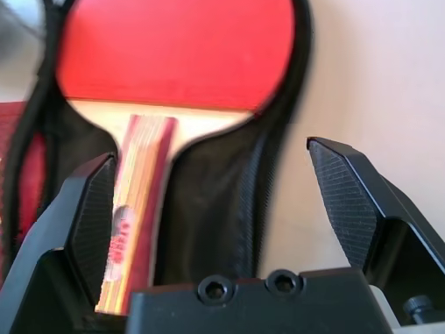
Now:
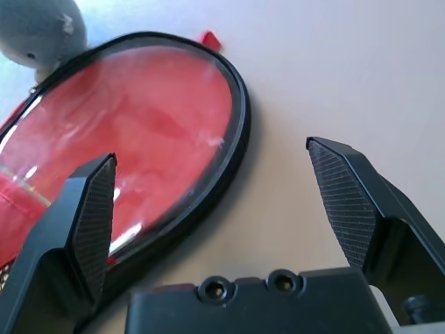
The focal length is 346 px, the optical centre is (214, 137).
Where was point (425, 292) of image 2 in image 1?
on the gripper
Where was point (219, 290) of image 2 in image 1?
on the gripper
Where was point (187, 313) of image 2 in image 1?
on the gripper
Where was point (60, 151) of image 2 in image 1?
[150, 59]
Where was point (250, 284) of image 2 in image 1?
on the gripper
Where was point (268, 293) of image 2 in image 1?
on the gripper
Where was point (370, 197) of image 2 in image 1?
on the gripper
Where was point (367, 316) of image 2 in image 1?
on the gripper
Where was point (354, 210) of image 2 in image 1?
on the gripper
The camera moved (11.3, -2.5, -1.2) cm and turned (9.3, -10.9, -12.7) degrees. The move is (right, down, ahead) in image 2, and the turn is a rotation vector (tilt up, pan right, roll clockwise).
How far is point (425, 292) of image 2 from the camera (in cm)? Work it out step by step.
Match in image 1: it moves with the camera, so can't triangulate
Depth ≈ 7.4 cm
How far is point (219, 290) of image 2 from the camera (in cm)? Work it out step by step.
Match in image 1: it moves with the camera, so can't triangulate
Depth ≈ 6.5 cm
